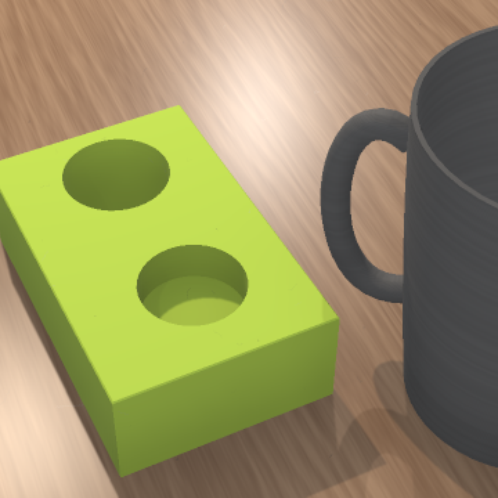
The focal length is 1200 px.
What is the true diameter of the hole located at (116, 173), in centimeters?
roughly 4 cm
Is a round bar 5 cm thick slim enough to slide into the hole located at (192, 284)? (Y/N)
N
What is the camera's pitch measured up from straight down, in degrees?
roughly 45 degrees
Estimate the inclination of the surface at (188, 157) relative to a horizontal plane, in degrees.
roughly 0 degrees
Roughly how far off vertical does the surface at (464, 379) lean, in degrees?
roughly 5 degrees
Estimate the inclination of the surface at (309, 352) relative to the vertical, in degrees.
roughly 0 degrees
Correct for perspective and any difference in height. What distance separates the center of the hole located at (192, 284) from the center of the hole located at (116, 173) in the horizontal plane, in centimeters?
roughly 6 cm
